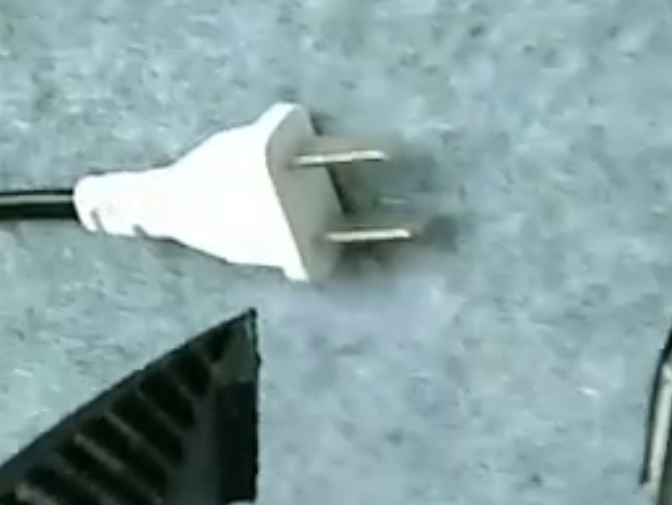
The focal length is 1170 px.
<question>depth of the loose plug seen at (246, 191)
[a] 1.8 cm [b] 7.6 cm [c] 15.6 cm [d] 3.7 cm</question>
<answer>[c] 15.6 cm</answer>
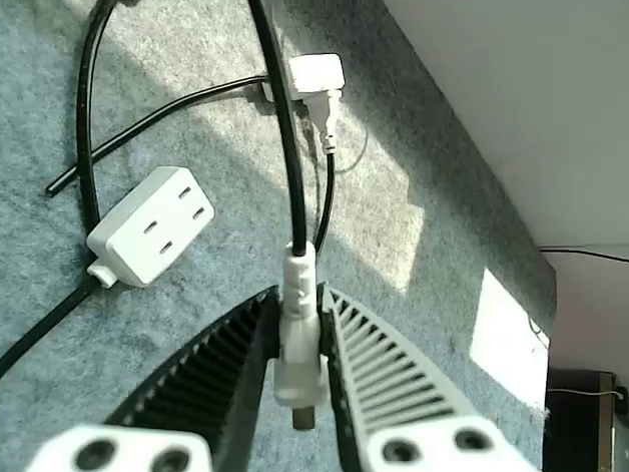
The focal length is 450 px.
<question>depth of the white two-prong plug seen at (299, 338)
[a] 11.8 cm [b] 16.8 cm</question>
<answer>[a] 11.8 cm</answer>
